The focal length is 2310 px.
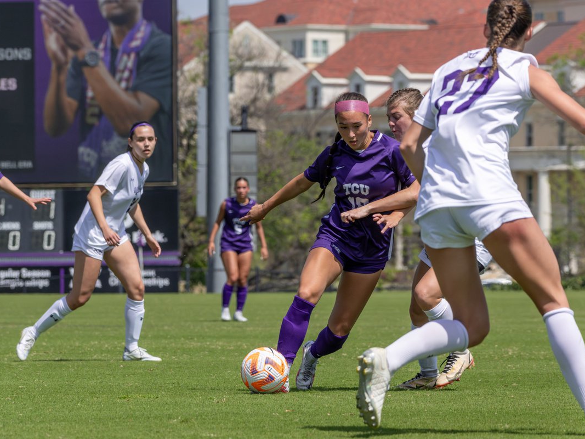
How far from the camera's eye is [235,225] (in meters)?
35.0

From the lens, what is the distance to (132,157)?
20.0 meters

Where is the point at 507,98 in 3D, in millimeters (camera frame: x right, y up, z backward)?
(1006, 564, -10802)

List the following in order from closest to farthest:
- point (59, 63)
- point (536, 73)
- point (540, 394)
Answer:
point (536, 73) < point (540, 394) < point (59, 63)

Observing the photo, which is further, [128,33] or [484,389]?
[128,33]

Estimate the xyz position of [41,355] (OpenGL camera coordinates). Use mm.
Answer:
(-2387, -1293, -22054)

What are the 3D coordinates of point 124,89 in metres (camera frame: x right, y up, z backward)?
(-4.27, 3.30, -58.73)

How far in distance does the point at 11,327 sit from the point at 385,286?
47.2 meters

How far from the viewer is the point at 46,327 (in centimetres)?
2063

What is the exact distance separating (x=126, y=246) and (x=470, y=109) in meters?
9.40

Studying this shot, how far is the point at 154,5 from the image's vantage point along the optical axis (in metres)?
58.4

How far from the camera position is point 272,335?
28.0 meters

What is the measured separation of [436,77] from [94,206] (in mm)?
8213

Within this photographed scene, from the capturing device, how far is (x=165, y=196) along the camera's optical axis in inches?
2408

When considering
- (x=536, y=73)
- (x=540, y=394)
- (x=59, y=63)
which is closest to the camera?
(x=536, y=73)

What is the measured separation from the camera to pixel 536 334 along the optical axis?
28163 millimetres

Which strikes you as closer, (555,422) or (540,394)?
(555,422)

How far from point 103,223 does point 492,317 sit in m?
19.2

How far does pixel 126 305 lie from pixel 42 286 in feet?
142

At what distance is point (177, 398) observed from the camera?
14.6 metres

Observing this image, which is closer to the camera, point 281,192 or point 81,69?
point 281,192

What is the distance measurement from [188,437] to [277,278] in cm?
6547

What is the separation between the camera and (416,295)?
50.9 feet
